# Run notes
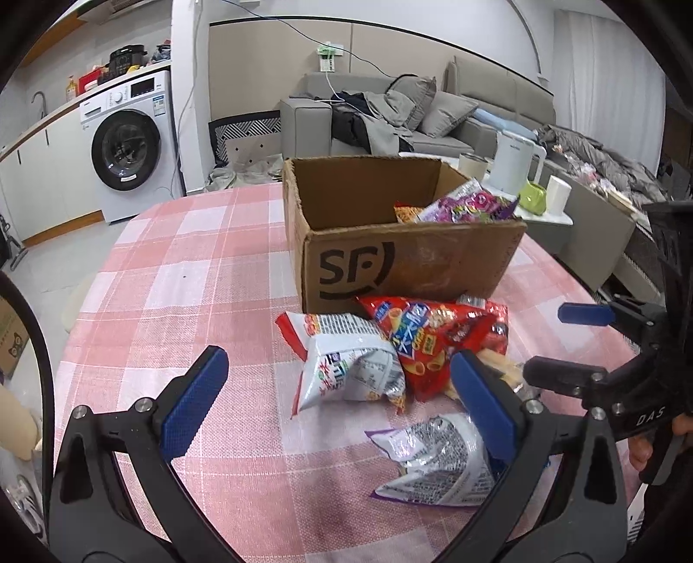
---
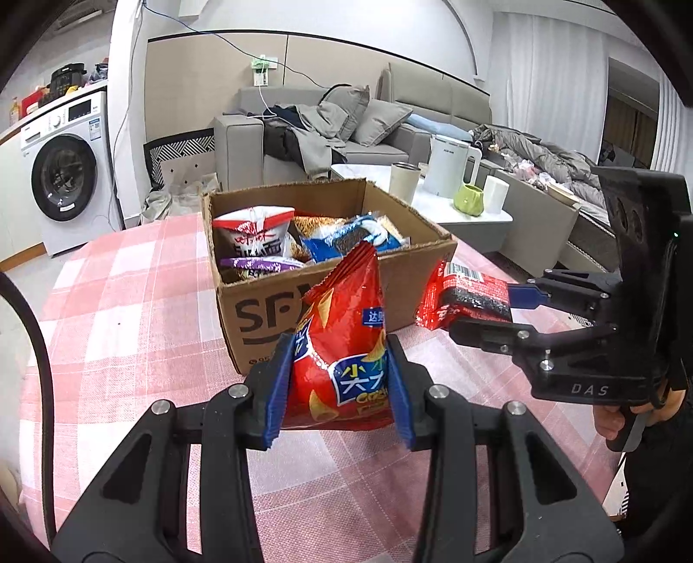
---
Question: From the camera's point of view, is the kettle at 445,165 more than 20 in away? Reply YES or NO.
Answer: YES.

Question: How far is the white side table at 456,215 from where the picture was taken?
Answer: 31.5 in.

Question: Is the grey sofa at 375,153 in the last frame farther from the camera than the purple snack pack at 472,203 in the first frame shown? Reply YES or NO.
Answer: YES.

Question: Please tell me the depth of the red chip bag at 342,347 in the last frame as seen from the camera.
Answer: 3.9 in.

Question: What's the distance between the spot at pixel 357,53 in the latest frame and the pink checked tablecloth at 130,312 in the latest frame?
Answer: 96.5 in.

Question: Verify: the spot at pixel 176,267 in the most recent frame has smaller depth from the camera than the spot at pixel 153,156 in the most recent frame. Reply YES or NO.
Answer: YES.

